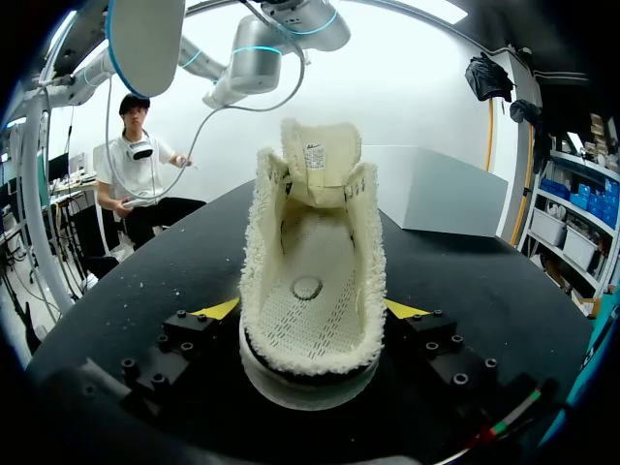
**Question:** Give the depth of the spot at 205,112 relative to the camera. (in millimeters) Roughly is fine.
**Answer:** about 1155 millimeters

**Question:** What's the camera depth reading for the spot at 264,229? (in millimeters) Roughly is fine.
**Answer:** about 109 millimeters

**Question:** Of the spot at 205,188 and the spot at 310,202, which one is farther from the camera?
**Answer:** the spot at 205,188

